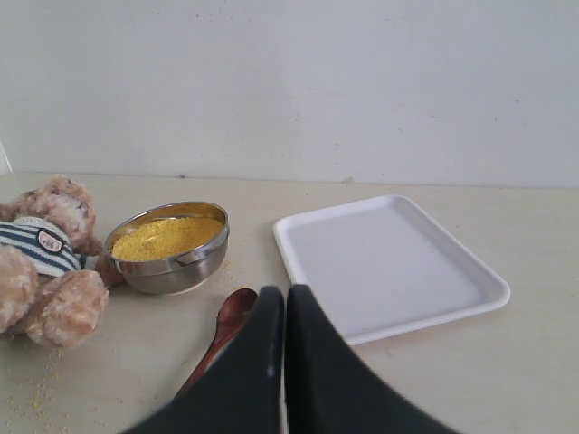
Question: Measure how far the tray at (386,273) is from the gripper's fingertips. Answer in centimeters.
Answer: 38.7

Question: find the forward offset of the round steel bowl at (174,275) from the fingertips along the gripper's axis
Answer in centimeters.
Answer: 30.5

Question: Would moving the gripper 12 cm in its pointing direction leave it still before the spoon at (238,305)? (Y/N)
Answer: Y.

